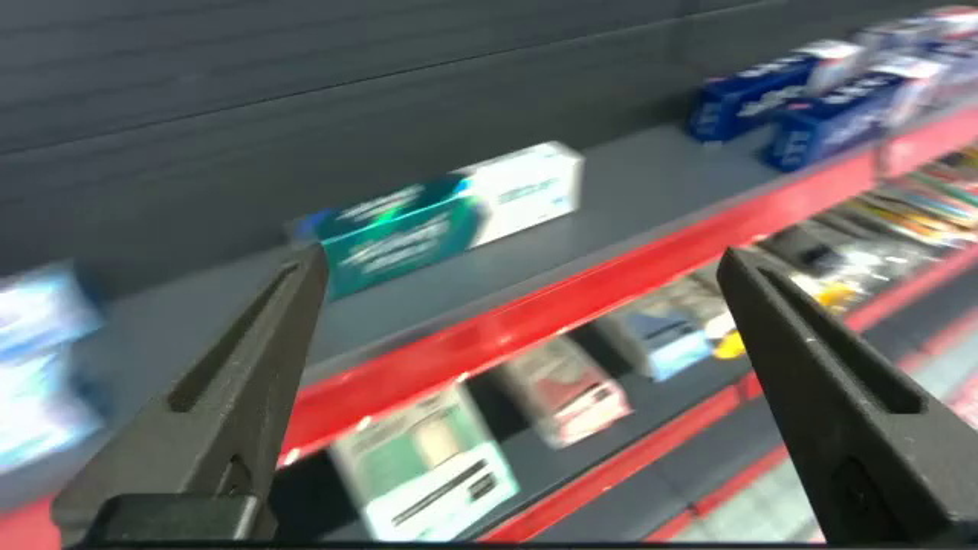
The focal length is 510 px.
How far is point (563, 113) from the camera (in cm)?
57.5
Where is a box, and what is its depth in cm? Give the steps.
Pixel: (405, 229)
Edges: (432, 181), (456, 254)
Span in pixels = √((456 - 432)² + (254 - 181)²) = 77 px
Real span ≈ 5.7 cm
Distance = focal length × real span / span in pixels = 510 × 5.7 / 77 = 37.8 cm
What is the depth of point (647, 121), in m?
0.547
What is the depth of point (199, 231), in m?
0.436
